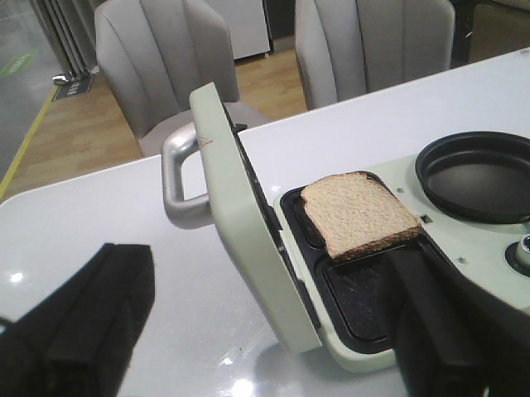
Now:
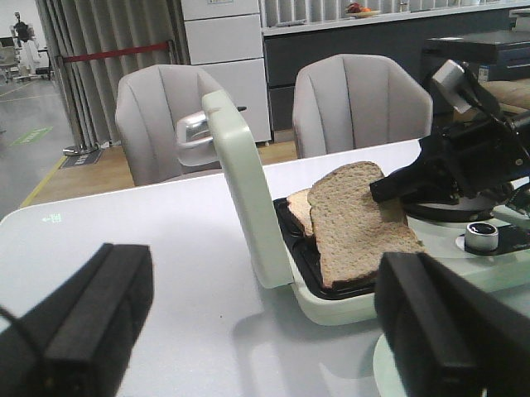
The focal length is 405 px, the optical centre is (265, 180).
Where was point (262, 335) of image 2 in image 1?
[287, 373]
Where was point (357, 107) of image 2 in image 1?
[367, 25]
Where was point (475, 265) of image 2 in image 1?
[528, 291]
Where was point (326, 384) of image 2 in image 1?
out of view
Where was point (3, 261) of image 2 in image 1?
[2, 273]
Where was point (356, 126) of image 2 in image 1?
[367, 48]
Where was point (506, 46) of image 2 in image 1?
out of view
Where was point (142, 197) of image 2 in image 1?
[139, 175]
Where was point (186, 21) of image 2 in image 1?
out of view
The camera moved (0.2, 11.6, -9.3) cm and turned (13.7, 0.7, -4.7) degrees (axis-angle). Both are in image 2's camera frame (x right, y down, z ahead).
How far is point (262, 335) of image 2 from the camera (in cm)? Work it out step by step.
In image 1: (287, 373)
Lens distortion: small
Corrected for the turn = (287, 373) rotated by (-13.7, -0.7, 4.7) degrees = (262, 511)
Disparity in y = 511 - 335 = 176 px
Pixels from centre = 511 - 180 = 331 px
Depth = (focal length · move down - pixels from centre · move ahead) / disparity = (405 · 11.6 - 331 · (-9.3)) / 176 = (4698 - (-3078.3)) / 176 = 7776.3 / 176 = 44.2 cm
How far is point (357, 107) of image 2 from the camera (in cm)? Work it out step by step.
In image 1: (367, 25)
Lens distortion: small
Corrected for the turn = (367, 25) rotated by (-13.7, -0.7, 4.7) degrees = (364, 137)
Disparity in y = 137 - 107 = 30 px
Pixels from centre = 137 - 180 = -43 px
Depth = (focal length · move down - pixels from centre · move ahead) / disparity = (405 · 11.6 - (-43) · (-9.3)) / 30 = (4698 - 399.9) / 30 = 4298.1 / 30 = 143.3 cm
